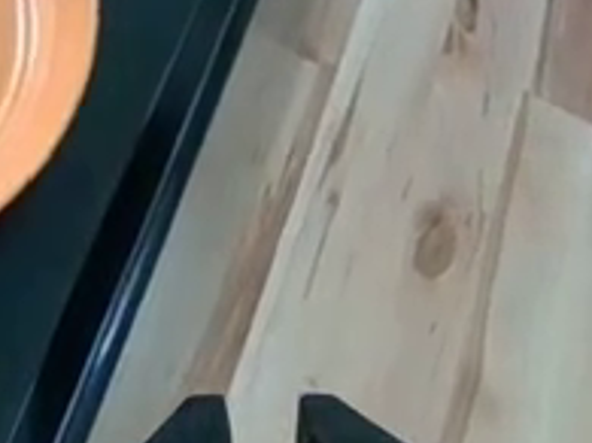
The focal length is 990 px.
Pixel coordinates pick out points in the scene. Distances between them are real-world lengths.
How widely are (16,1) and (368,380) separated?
201 mm

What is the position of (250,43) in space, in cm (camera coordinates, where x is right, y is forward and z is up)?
(-2.1, 43.1, 7.6)

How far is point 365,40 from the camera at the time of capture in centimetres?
45.7

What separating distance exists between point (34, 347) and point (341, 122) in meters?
0.170

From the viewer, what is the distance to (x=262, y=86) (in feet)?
1.393

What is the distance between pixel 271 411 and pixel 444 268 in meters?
0.105

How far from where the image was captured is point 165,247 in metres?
0.378

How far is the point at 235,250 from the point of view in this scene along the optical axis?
0.390 meters

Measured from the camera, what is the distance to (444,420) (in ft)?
1.313

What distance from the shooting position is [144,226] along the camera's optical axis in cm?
35.8

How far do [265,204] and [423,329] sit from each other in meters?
0.083

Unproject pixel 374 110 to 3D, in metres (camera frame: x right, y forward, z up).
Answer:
(0.033, 0.444, 0.048)

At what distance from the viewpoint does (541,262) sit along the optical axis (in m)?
0.449

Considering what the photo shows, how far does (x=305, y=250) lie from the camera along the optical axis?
0.403 metres

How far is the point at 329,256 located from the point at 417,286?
0.041 m

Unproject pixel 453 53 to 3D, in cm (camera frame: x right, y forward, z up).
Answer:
(7.2, 47.5, 7.8)

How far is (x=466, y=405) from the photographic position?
0.407 m
